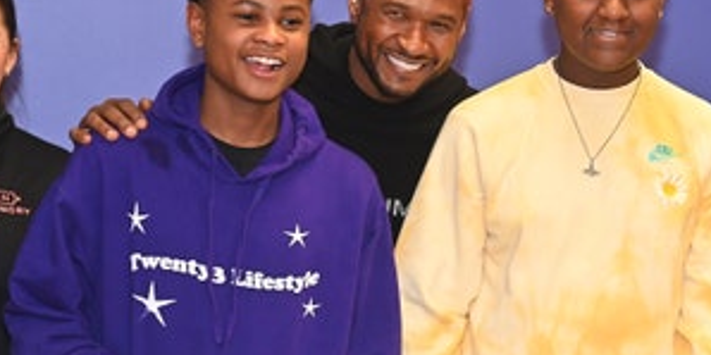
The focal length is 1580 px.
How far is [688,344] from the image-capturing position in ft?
9.33

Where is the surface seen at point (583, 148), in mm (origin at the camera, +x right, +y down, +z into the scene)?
(414, -52, 2873)

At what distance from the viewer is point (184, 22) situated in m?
2.87

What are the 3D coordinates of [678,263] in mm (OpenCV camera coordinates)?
(581, 154, 2829)

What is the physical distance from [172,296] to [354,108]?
0.49 meters

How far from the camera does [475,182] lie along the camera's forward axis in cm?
282

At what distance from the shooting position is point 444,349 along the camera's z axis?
2.81 metres

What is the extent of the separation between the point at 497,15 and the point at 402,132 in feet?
0.97

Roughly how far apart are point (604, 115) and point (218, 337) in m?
0.83

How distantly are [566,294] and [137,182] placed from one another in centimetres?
78

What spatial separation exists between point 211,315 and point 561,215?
0.66m

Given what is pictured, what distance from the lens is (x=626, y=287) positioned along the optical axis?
2813mm

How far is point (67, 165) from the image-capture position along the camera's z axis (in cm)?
273

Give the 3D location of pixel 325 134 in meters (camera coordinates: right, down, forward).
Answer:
(-0.05, -0.08, 2.81)

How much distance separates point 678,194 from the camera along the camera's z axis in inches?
113

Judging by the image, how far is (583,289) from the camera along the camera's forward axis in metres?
2.82

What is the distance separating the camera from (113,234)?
266 centimetres

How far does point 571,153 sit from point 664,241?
0.76 ft
